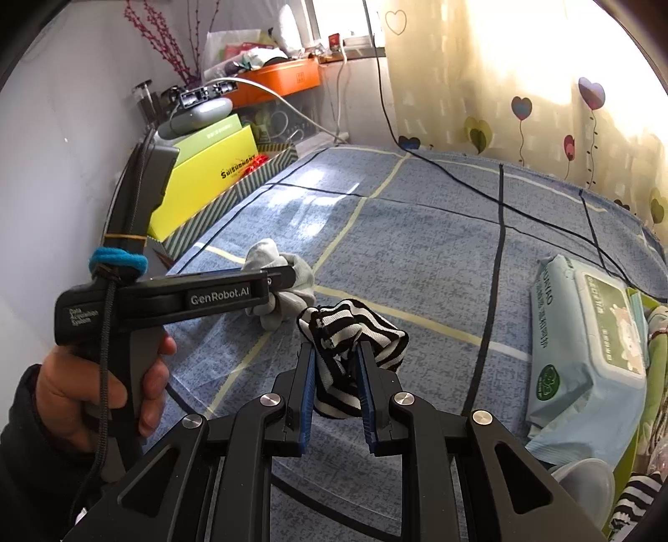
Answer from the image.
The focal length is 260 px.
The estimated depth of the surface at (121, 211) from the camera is 9.1 centimetres.
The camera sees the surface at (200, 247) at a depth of 30.9 centimetres.
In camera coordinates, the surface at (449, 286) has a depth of 21.2 centimetres.
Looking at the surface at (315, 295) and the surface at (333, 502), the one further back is the surface at (315, 295).
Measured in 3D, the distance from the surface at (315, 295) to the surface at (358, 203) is 14.1 centimetres.
